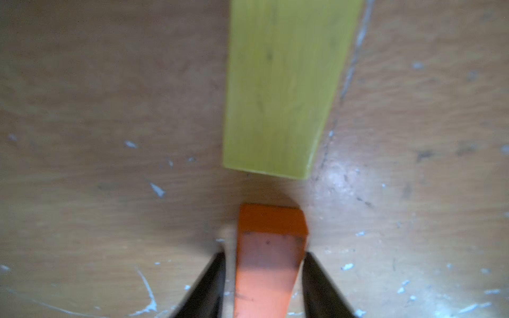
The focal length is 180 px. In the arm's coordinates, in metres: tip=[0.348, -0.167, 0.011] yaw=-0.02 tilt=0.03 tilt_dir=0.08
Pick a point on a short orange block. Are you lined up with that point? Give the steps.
Short orange block: at (271, 248)
Going straight down, the gripper lands at: (260, 261)
Error right in the picture ≈ 0.004 m
Error up in the picture ≈ 0.025 m
Picture right, in the arm's axes = (cos(yaw), sin(yaw)) = (cos(-0.02), sin(-0.02)) = (1.000, -0.020)
Picture up, in the arm's axes = (-sin(yaw), cos(yaw)) = (0.020, 1.000)
Move = error right × picture right + error up × picture up = 0.004 × (1.000, -0.020) + 0.025 × (0.020, 1.000) = (0.005, 0.025) m
New position = tip + move = (0.348, -0.167) + (0.005, 0.025) = (0.353, -0.142) m
Length of the move = √(0.005² + 0.025²) = 0.025 m
Lined up (within 0.02 m)? 0.025 ≥ 0.02, so no
